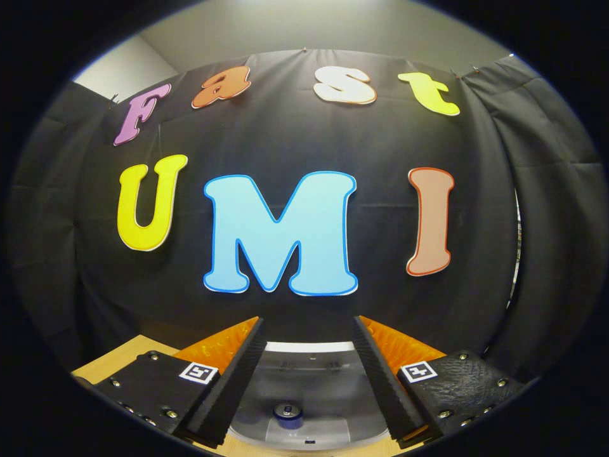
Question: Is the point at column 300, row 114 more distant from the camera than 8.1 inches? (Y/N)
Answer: Y

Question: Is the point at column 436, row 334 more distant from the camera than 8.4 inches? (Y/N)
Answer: Y

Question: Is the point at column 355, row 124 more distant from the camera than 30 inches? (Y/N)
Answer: N

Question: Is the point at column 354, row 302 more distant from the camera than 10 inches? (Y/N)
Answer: Y

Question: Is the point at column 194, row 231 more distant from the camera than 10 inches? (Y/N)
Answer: Y

